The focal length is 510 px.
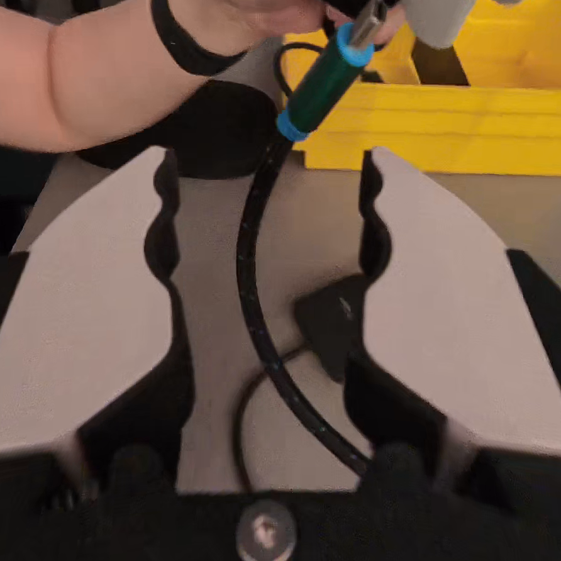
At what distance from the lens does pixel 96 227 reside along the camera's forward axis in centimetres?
9.7

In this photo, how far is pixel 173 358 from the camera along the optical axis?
7.6cm

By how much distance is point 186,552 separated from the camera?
55 mm

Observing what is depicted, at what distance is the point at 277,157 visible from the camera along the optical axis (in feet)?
0.519

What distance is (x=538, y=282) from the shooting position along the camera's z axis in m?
0.088

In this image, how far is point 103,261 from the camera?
9.1 centimetres

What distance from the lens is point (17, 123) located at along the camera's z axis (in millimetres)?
361

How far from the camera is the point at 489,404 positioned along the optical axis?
0.071m
